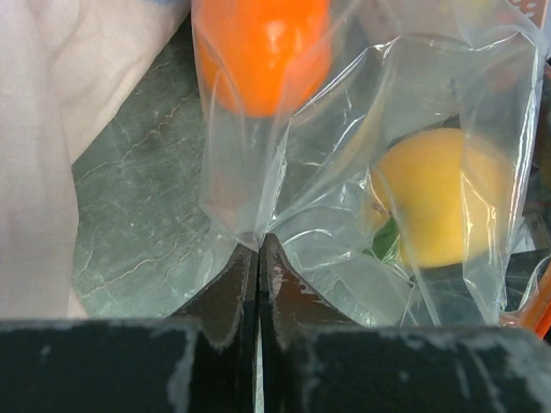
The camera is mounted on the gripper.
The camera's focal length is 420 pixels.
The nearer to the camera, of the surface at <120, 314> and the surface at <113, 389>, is the surface at <113, 389>.
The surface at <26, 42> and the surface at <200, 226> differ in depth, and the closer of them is the surface at <26, 42>.
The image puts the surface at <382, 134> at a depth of 24 centimeters.
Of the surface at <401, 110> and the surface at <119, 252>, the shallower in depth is the surface at <119, 252>.
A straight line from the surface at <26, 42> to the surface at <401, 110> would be 19 centimeters long.
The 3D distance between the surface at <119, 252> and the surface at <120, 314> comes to 3 centimeters.
